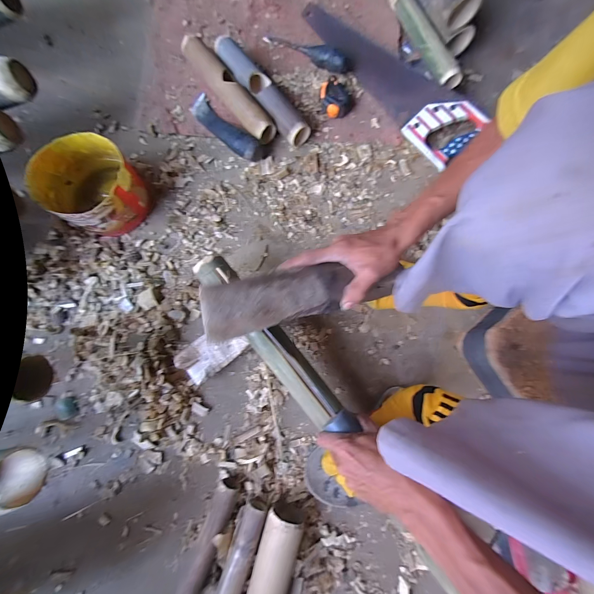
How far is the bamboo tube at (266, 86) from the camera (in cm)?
55.9
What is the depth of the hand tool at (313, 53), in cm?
58.9
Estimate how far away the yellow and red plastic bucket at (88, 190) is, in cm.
49.7
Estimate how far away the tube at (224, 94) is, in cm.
56.1
